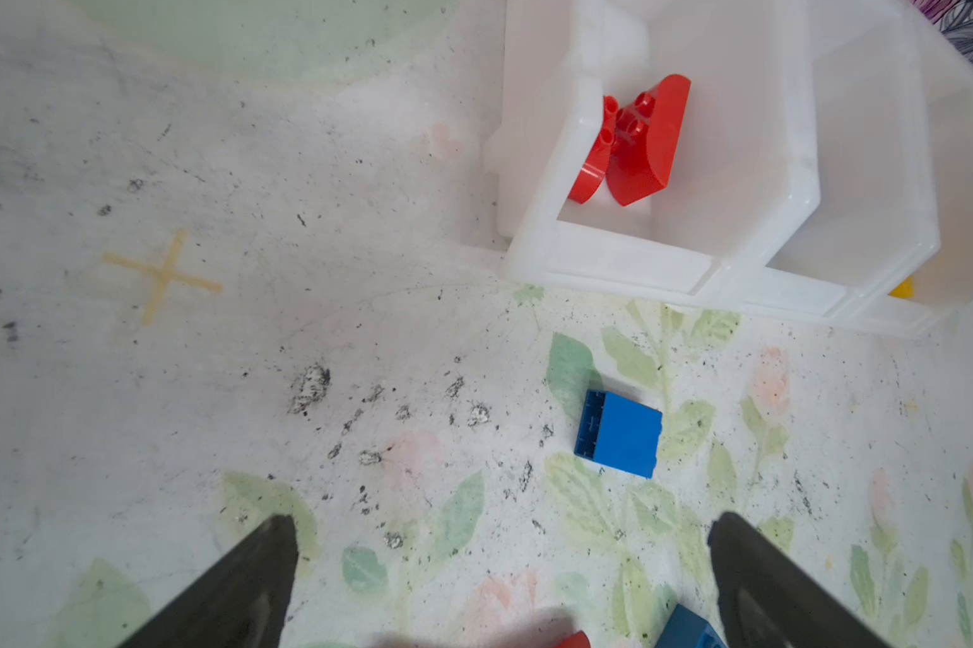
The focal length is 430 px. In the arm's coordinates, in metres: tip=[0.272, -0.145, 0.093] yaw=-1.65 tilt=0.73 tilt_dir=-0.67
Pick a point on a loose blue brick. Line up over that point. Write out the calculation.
Loose blue brick: at (618, 433)
Spot straight below the gripper: (416, 460)
Offset right in the image ≈ 0.093 m
Offset up in the image ≈ 0.004 m
Image right, in the arm's axes = (cos(yaw), sin(yaw)) = (cos(-1.65), sin(-1.65)) = (-0.079, -0.997)
Image up, in the arm's axes = (-sin(yaw), cos(yaw)) = (0.997, -0.079)
Move = offset right × image right + offset up × image up = 0.093 × (-0.079, -0.997) + 0.004 × (0.997, -0.079) = (-0.003, -0.093) m
New position = tip + move = (0.272, -0.145) + (-0.003, -0.093) = (0.269, -0.238) m
Length of the move = √((-0.003)² + (-0.093)²) = 0.093 m
Lined up to begin with (within 0.02 m)? 0.093 ≥ 0.02, so no
